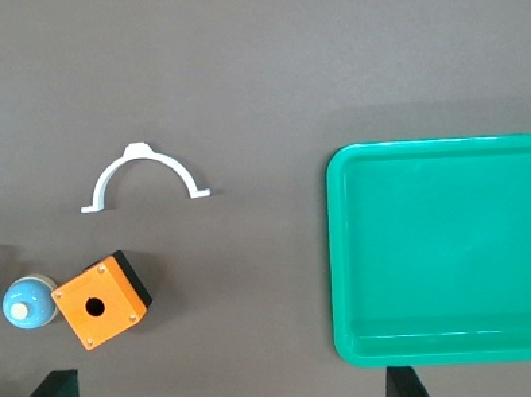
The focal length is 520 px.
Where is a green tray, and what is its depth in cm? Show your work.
Pixel: (477, 246)
Endpoints: (475, 138), (484, 361)
Span in pixels = √((484 − 475)² + (361 − 138)²) = 223 px
Physical span ≈ 26.2 cm
Distance = focal length × physical span ÷ span in pixels = 520 × 26.2 ÷ 223 = 61.1 cm
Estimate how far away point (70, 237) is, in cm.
63.0
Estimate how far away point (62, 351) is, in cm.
65.0
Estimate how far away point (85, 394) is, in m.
0.657
